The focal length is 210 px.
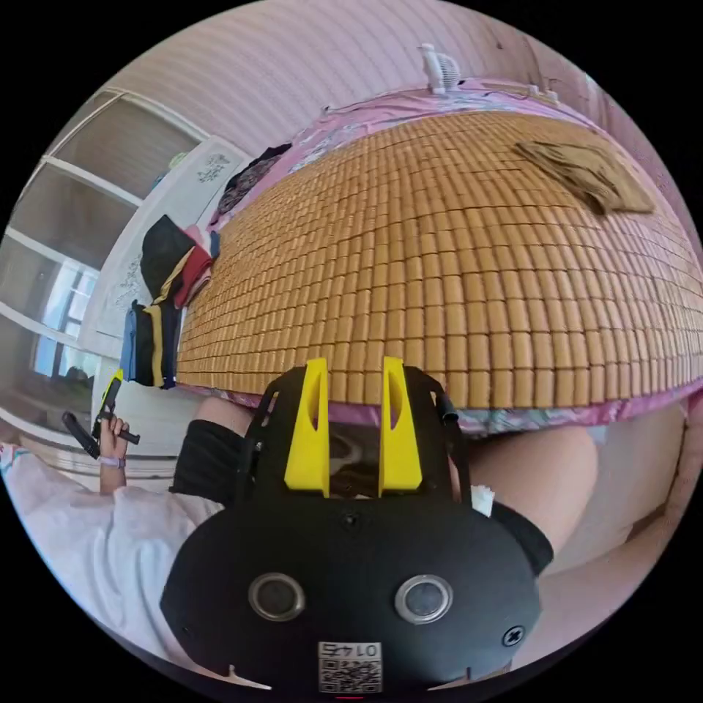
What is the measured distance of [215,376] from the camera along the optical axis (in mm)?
432

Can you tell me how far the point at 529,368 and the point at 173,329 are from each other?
1009mm

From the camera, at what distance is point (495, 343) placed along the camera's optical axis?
0.606 feet

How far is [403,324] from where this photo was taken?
240 mm

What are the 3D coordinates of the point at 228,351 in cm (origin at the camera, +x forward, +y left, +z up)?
(42.3, 28.7, 1.6)

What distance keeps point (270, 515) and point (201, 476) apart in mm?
394

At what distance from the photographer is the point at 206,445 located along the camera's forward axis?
1.078ft

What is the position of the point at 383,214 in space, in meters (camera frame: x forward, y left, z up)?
(0.304, -0.053, 0.250)

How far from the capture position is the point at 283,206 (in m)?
0.51

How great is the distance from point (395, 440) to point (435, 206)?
0.34 metres

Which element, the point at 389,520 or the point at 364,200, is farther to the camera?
the point at 364,200

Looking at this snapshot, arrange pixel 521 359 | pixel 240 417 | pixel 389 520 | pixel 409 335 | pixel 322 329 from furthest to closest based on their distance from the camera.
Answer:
pixel 240 417
pixel 322 329
pixel 409 335
pixel 521 359
pixel 389 520

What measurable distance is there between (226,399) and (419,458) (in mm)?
508

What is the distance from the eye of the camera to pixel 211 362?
45.6 cm

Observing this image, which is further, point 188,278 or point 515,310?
point 188,278

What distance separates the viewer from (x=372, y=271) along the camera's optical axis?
0.929 ft

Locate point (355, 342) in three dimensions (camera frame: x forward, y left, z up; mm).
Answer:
(266, -3, 22)

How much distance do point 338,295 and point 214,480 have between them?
39.1cm

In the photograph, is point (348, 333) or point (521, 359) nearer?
point (521, 359)

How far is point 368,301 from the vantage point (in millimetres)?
272

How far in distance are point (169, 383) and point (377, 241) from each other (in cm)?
86.5

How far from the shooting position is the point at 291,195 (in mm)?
509

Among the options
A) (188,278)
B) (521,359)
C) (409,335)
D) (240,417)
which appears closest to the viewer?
(521,359)
